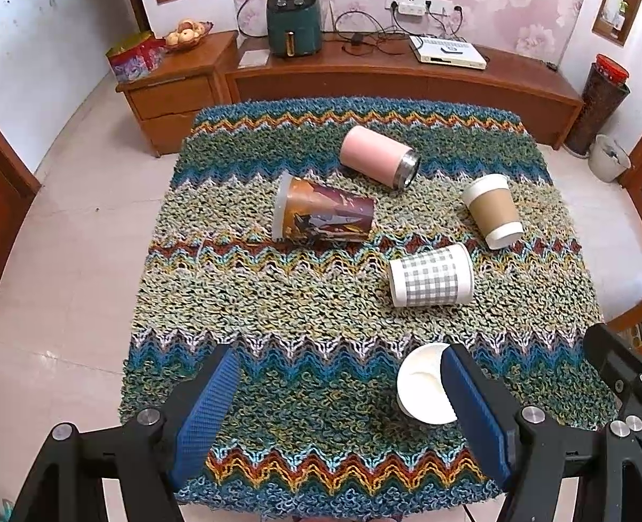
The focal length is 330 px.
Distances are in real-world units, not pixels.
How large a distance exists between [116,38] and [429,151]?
296.5cm

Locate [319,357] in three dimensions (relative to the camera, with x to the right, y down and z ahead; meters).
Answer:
(-0.003, 0.108, 0.356)

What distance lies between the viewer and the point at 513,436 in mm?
63

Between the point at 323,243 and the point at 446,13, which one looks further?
the point at 446,13

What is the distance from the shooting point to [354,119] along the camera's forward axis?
0.544 metres

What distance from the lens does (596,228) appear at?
1176 millimetres

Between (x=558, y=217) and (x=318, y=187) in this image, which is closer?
(x=318, y=187)

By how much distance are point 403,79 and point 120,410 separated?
4.714 ft

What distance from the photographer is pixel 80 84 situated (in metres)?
1.731

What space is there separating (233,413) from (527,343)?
1.189 ft

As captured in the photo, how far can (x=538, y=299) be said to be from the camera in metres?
0.366

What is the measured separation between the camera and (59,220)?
52.69 inches

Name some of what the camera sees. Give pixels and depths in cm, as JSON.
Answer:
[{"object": "pink tumbler", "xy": [379, 163], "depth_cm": 42.6}, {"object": "checked cup", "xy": [430, 274], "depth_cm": 32.8}, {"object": "white paper cup", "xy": [423, 391], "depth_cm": 26.0}, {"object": "brown sleeved cup", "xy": [491, 210], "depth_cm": 37.4}, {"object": "printed orange cup", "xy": [322, 216], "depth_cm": 37.2}, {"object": "knitted zigzag cloth", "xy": [282, 301], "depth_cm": 38.9}]

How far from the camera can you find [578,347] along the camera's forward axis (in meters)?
0.329

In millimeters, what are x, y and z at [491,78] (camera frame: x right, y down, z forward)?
(742, -812, 1144)

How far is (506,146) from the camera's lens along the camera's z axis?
0.502 m

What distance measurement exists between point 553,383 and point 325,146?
48.3 cm

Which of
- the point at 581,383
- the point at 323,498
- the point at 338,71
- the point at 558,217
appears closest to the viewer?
the point at 323,498
